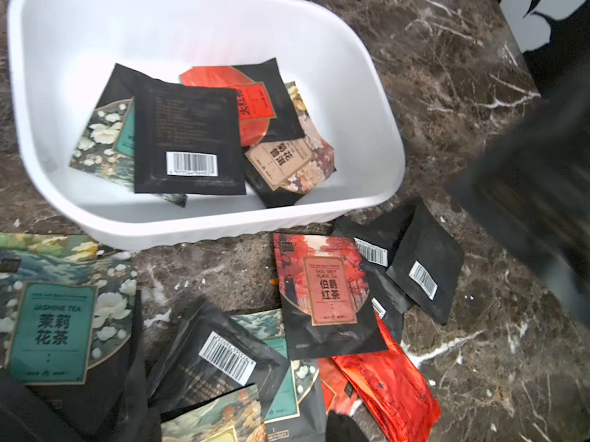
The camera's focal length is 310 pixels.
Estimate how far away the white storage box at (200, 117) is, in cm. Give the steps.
Physical size: about 24.4 cm
Edges: (14, 117), (393, 117)
Size in pixels = 393 - 14 = 379 px
Distance from the camera = focal length * physical size / size in pixels = 310 * 24.4 / 379 = 20.0 cm
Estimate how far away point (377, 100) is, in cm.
24.7
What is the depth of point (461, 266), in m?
0.313
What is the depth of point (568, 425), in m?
0.306
